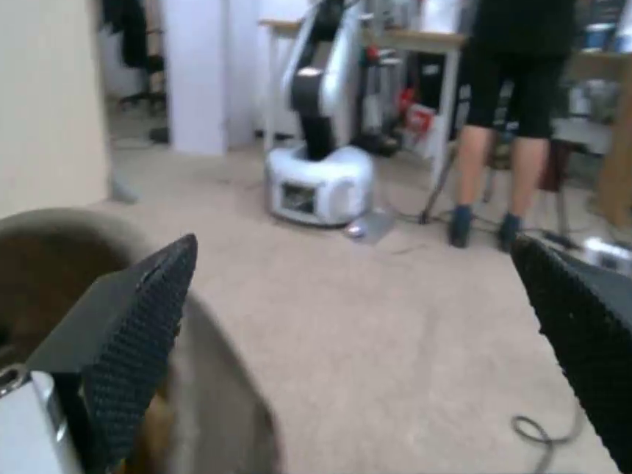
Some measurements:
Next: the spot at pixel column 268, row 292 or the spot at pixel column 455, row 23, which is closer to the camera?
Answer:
The spot at pixel column 268, row 292
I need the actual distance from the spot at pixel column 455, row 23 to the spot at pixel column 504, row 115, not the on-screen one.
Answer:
Roughly 0.64 m
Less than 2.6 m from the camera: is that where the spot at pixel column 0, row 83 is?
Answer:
Yes
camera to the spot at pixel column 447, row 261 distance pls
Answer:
Roughly 1.56 m
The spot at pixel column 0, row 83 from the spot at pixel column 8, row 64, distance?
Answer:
Roughly 0.06 m
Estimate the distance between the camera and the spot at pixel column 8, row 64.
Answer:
Roughly 1.30 m
